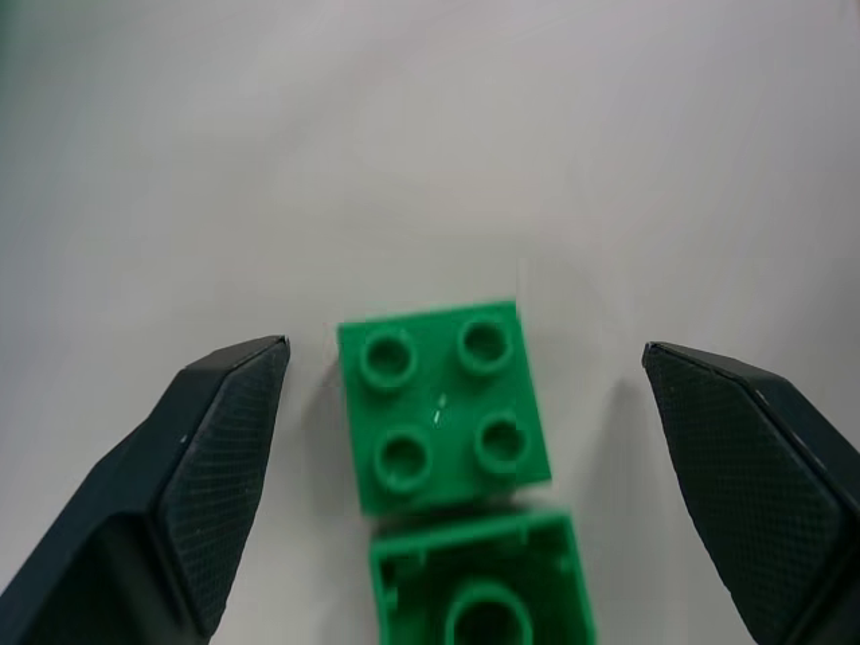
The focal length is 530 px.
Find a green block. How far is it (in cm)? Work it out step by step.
Pixel: (446, 430)
Endpoints: (430, 312), (457, 501)
Span in the image = √((457 - 430)² + (501 - 312)²) = 191 px
Actual span ≈ 3.2 cm
Distance from the camera = focal length · actual span / span in the image = 530 · 3.2 / 191 = 8.9 cm
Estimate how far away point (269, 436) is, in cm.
8.7
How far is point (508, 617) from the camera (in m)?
0.079
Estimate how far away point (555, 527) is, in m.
0.085
